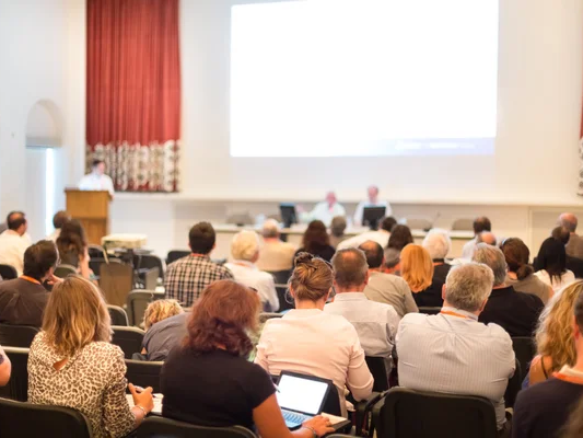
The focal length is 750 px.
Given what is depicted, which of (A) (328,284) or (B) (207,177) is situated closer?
(A) (328,284)

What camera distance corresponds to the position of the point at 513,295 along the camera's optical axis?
3.96 m

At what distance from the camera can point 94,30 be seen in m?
12.1

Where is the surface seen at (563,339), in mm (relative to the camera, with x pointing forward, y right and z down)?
(2665, 968, 430)

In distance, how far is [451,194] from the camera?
10.6 metres

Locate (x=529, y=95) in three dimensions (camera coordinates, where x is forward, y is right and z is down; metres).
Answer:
(10.12, 3.22, -1.66)

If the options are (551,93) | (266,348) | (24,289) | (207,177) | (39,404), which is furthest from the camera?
(207,177)

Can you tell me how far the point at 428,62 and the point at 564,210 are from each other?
2724mm

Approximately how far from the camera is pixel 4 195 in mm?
10256

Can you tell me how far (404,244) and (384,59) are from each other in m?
5.20

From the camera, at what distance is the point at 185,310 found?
14.6ft

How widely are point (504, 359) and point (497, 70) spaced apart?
25.8ft

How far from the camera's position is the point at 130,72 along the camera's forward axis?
11931mm

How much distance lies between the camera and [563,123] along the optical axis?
1006 centimetres

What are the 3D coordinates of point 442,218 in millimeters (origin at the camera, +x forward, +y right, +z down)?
(10734, 2156, -8)

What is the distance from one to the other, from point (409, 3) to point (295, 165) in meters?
2.83

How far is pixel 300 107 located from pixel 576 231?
4236 millimetres

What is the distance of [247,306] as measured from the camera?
258 centimetres

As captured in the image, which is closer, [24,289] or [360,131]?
[24,289]

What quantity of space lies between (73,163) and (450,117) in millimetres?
5863

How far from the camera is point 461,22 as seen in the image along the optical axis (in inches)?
401

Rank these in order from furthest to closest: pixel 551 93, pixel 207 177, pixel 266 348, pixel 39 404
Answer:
pixel 207 177, pixel 551 93, pixel 266 348, pixel 39 404

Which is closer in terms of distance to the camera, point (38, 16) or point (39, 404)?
point (39, 404)
